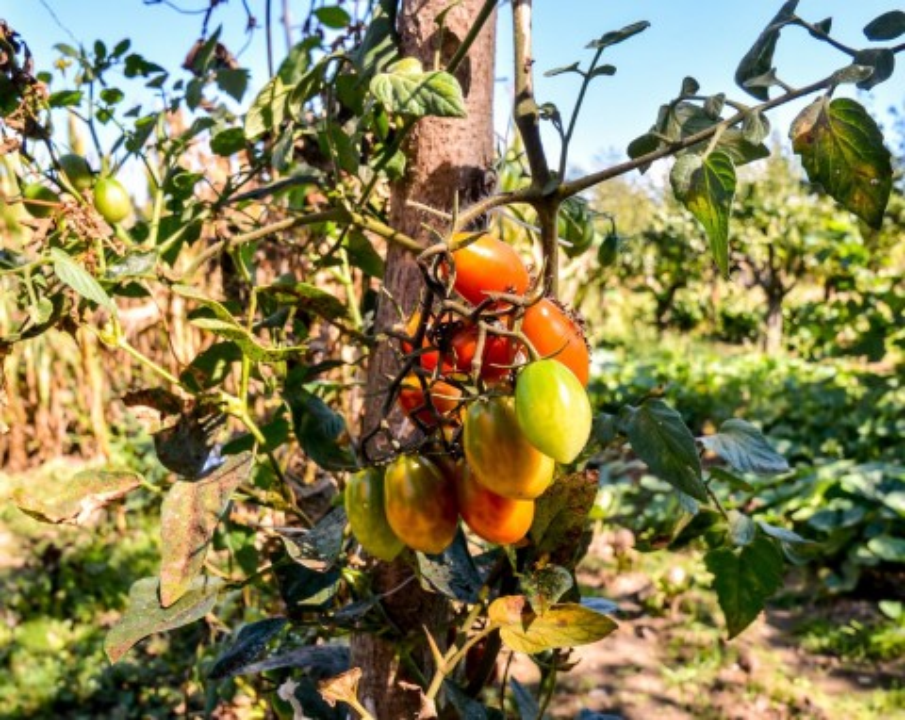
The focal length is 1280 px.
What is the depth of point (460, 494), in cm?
65.3
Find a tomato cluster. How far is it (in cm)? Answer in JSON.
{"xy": [479, 408], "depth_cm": 60.3}
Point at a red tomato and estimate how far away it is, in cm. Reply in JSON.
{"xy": [557, 338], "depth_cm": 62.8}
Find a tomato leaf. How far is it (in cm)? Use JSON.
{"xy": [195, 524], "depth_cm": 68.6}
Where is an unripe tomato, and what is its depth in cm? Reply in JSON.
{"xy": [504, 451], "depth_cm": 59.6}
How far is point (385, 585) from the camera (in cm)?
85.4
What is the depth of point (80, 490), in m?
0.736
